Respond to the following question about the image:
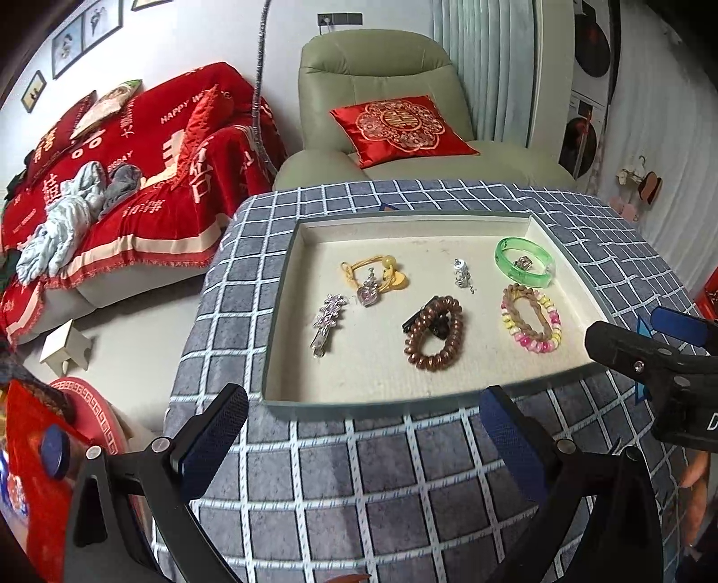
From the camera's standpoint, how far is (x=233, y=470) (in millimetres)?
151

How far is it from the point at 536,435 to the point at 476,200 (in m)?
0.393

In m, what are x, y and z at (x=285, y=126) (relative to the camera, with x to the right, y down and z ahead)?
(-0.424, -0.992, 1.246)

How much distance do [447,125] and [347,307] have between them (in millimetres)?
959

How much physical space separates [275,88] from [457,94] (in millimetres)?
937

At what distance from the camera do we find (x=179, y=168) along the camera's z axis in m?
0.754

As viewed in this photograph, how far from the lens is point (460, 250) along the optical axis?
0.947 feet

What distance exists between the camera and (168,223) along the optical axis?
716 mm

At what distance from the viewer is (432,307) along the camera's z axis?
20.2 centimetres

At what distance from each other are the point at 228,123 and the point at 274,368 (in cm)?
106.3

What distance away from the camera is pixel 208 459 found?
69 millimetres

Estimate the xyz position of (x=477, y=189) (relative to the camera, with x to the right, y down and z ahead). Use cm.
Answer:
(19.4, -19.8, 41.0)

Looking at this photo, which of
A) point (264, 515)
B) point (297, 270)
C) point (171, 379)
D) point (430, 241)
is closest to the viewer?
point (264, 515)

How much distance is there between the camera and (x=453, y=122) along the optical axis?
3.270ft

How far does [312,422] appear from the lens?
17.6 cm

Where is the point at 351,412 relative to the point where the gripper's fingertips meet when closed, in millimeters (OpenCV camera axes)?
(-7, 30, 29)

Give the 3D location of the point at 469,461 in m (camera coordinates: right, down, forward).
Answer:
(0.069, 0.100, 0.149)

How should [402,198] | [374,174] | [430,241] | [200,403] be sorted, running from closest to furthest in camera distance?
[200,403] < [430,241] < [402,198] < [374,174]

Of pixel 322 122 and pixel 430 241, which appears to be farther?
pixel 322 122

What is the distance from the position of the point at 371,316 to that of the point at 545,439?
0.176m

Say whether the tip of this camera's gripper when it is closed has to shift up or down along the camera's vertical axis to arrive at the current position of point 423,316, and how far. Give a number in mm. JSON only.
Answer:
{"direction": "up", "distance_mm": 27}

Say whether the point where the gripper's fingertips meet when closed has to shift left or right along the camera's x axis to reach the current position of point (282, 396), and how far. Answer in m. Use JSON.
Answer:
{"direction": "left", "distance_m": 0.054}

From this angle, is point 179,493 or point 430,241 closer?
point 179,493

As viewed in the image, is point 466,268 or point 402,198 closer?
point 466,268

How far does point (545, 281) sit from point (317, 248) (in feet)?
0.818

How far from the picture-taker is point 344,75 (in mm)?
867

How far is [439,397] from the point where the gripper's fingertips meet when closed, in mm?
51
